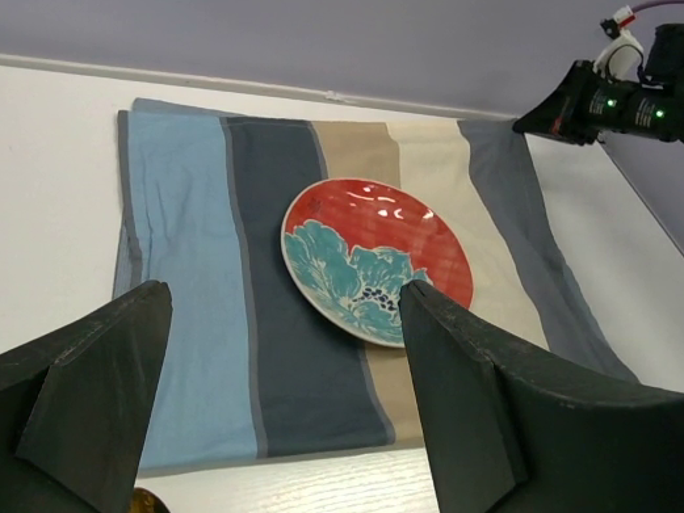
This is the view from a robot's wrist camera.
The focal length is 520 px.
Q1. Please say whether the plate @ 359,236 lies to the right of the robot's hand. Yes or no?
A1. yes

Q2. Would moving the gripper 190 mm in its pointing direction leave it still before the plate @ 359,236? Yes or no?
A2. yes

